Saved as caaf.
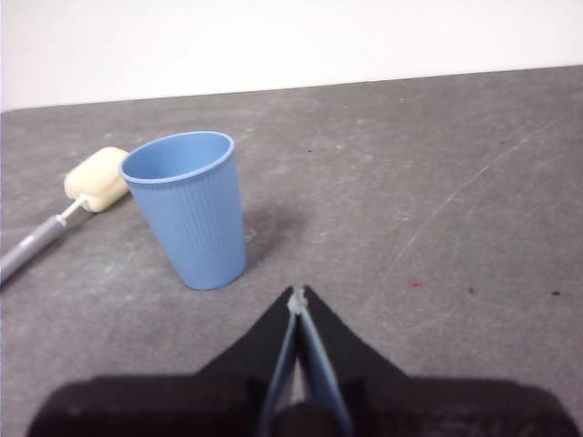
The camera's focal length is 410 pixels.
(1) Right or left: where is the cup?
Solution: left
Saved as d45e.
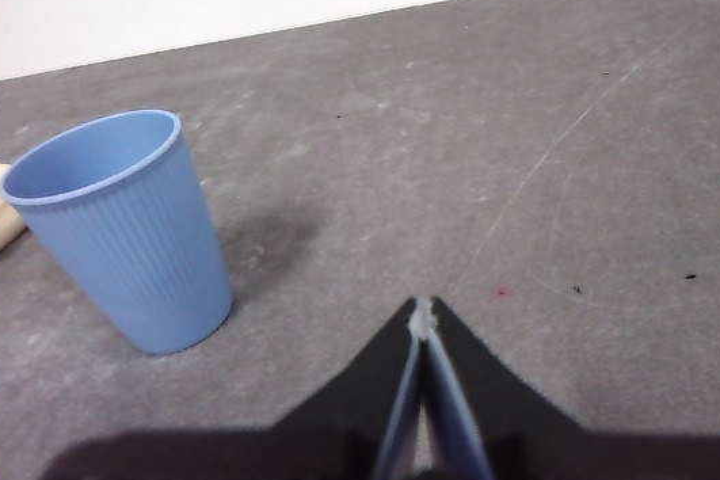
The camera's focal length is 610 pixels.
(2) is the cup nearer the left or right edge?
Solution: left
